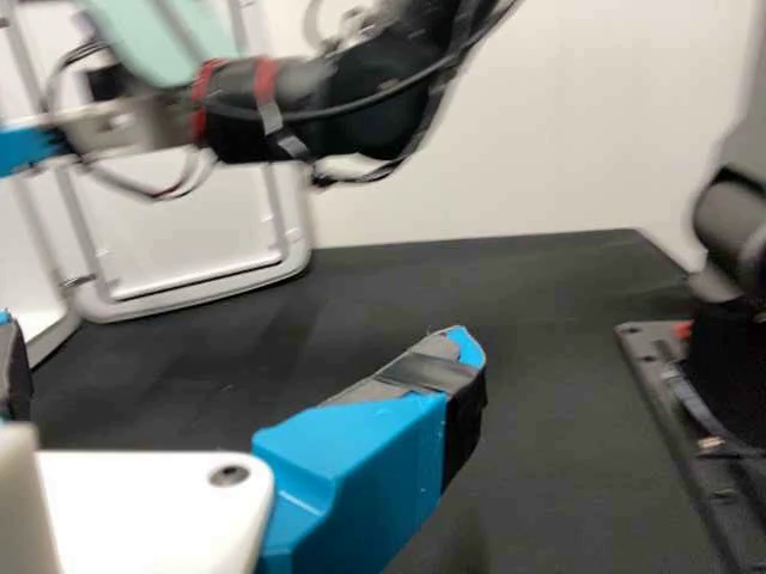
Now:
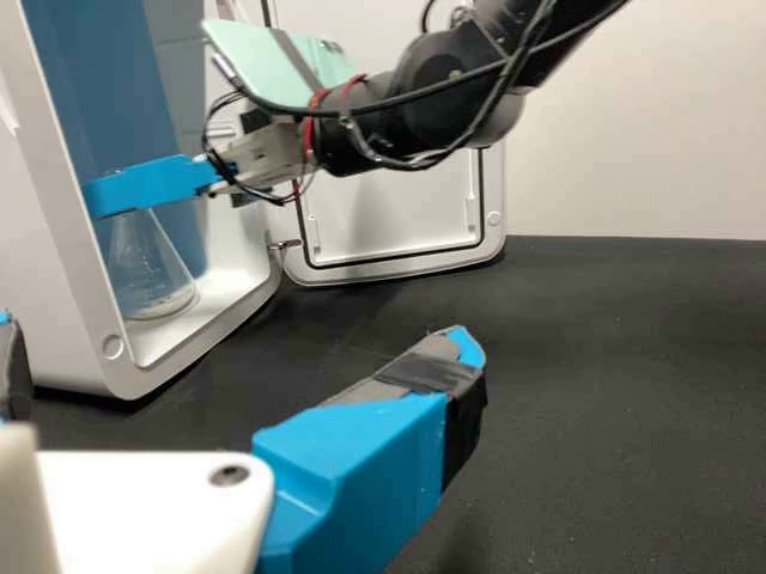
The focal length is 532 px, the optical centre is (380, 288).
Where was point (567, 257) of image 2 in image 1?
[364, 265]
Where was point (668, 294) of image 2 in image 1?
[434, 291]
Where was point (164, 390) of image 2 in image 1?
out of view
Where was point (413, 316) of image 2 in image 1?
[210, 339]
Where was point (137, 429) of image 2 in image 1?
out of view
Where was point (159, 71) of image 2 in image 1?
out of view
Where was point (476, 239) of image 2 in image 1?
[280, 257]
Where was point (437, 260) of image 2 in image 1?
[240, 281]
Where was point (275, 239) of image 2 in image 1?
[68, 276]
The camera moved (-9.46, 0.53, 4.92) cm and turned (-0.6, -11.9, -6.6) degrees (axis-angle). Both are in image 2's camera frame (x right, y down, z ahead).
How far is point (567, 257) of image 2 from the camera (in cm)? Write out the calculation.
Match in image 1: (364, 265)
Lens distortion: small
Without the rotation = (364, 265) rotated by (0.6, 11.9, 6.6) degrees = (478, 264)
Disparity in x = 478 - 567 = -89 px
Pixels from centre = 478 - 380 = 98 px
Depth = (focal length · move right - pixels from centre · move ahead) / disparity = (532 · (-9.46) - 98 · 4.92) / (-89) = (-5032.72 - 482.16) / (-89) = -5514.88 / (-89) = 62.0 cm
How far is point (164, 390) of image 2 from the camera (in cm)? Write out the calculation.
Match in image 1: out of view, so can't triangulate
Depth ≈ 44.3 cm
